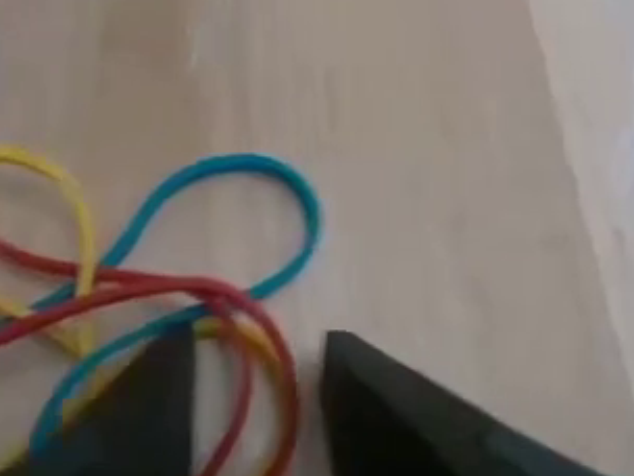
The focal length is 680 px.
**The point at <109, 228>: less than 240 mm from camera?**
Yes.

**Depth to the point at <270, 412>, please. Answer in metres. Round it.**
0.10 m.

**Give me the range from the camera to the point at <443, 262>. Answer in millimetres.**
120 mm.

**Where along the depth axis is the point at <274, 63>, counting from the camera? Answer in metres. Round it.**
0.13 m.

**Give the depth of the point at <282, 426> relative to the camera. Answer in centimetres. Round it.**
10 cm.

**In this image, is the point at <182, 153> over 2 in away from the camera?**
Yes.

